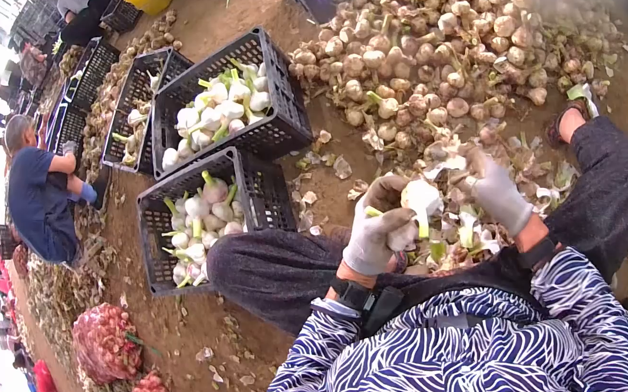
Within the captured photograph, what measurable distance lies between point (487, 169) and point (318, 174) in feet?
1.66

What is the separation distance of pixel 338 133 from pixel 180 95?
538 mm

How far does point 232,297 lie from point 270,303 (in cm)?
6.2

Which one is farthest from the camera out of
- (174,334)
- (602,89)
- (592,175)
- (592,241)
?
(174,334)

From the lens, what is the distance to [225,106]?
2.321 ft

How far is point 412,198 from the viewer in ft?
1.11

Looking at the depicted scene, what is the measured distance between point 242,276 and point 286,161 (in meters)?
0.47

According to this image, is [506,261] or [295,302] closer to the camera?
[506,261]

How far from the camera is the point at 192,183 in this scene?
2.444 feet

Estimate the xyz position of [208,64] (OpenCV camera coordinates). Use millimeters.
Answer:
(-325, -365, 755)

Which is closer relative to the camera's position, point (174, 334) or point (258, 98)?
point (258, 98)

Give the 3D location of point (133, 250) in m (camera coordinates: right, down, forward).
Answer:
(-0.791, 0.251, 1.071)

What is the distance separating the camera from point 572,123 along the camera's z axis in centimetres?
47.4

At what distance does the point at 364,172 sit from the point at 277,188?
0.788ft

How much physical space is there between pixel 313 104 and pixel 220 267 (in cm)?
58.2

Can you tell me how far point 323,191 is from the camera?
2.624ft

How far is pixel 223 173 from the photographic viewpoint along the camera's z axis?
2.458 ft

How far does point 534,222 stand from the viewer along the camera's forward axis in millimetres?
298

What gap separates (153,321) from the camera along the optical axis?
3.222 ft

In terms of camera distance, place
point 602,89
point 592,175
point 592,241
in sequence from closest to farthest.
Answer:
1. point 592,241
2. point 592,175
3. point 602,89

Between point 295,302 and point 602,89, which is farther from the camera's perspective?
point 602,89

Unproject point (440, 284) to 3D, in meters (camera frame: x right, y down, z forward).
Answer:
(0.167, 0.126, 0.362)

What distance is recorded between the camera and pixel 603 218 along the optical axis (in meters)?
0.25
